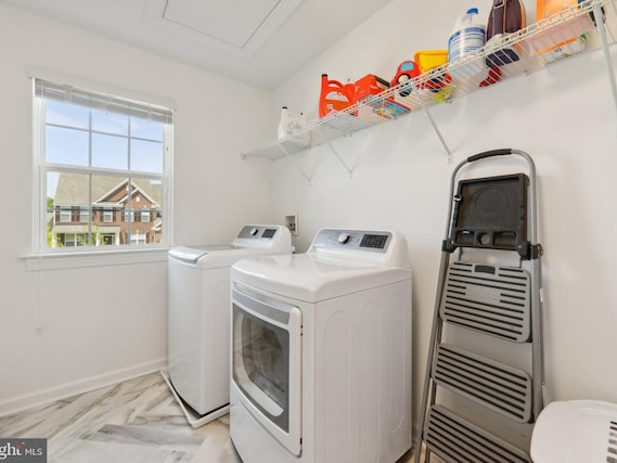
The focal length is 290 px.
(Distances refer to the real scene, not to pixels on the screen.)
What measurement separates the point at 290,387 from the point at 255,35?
7.22ft

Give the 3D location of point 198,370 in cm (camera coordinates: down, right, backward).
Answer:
(83, -65, -177)

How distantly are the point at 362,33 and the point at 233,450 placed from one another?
2.62m

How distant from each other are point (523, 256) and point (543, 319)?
295mm

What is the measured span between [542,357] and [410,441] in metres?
0.82

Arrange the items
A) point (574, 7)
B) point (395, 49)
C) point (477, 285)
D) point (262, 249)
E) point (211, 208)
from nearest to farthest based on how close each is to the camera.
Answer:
point (574, 7) < point (477, 285) < point (395, 49) < point (262, 249) < point (211, 208)

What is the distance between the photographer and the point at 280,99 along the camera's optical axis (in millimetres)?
2824

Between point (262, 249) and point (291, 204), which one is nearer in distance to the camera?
point (262, 249)

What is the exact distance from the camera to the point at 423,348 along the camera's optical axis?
1.56m

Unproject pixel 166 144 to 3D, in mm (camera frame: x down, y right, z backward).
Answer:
(-723, -1176, -2480)

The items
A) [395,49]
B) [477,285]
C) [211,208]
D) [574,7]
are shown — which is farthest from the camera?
[211,208]

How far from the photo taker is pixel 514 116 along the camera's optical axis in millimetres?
1229

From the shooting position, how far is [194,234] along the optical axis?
254 centimetres

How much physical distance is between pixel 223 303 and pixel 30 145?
1590 millimetres

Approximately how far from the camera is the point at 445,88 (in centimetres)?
134

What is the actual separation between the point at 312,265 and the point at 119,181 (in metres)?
1.80

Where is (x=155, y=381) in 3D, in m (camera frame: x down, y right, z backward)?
(1.12, -1.14, -2.24)

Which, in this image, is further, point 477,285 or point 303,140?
point 303,140

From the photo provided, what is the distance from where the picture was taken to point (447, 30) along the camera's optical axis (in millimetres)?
1448

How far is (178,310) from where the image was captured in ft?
6.68

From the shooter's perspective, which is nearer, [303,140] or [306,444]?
[306,444]

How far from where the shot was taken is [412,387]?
1603 mm

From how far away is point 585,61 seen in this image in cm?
103
